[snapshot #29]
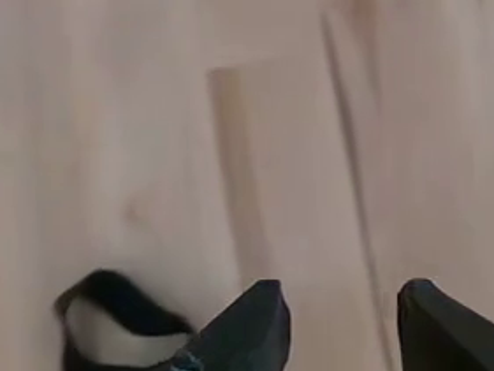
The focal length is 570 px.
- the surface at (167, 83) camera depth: 21cm
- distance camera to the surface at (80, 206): 21cm
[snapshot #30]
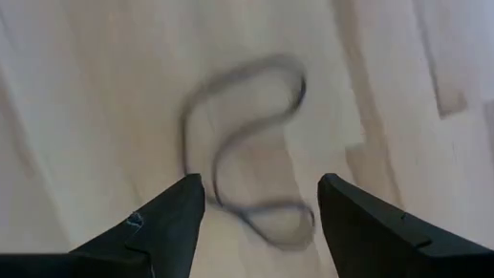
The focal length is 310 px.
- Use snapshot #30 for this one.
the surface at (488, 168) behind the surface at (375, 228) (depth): 11cm
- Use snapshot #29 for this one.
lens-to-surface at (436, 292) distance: 10cm
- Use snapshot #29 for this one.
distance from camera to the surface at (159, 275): 20cm
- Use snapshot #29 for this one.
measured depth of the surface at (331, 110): 20cm
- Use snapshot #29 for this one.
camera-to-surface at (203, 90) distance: 21cm
